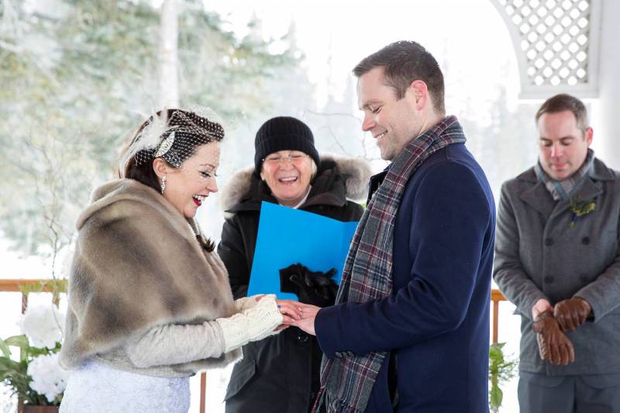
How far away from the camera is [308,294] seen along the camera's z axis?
214 centimetres

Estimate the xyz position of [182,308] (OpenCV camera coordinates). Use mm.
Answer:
(-318, 253, 1793)

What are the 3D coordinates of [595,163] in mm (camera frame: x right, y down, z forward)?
(1111, -166, 2793)

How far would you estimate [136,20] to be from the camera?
788cm

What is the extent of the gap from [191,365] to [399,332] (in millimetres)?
595

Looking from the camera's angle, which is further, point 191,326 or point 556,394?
point 556,394

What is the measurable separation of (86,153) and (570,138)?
243 inches

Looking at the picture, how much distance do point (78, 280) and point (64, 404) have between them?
1.26 feet

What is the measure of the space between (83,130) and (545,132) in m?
6.05

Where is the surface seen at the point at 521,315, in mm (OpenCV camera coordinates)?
(839, 432, 2842)

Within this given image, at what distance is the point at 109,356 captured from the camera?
181 centimetres

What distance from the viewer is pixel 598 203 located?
106 inches

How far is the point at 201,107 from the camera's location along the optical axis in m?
2.04

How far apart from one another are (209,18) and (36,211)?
116 inches

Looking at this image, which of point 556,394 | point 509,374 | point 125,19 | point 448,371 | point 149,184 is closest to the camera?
point 448,371

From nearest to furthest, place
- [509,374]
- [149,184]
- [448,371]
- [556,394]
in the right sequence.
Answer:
[448,371] < [149,184] < [556,394] < [509,374]

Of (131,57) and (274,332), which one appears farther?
(131,57)

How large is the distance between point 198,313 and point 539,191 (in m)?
1.57

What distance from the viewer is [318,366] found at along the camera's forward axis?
2.32 meters

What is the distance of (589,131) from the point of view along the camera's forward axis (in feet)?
9.06

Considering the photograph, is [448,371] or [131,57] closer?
[448,371]

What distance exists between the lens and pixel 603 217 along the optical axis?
2.67 meters

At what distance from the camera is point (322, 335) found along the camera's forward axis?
1.72 metres
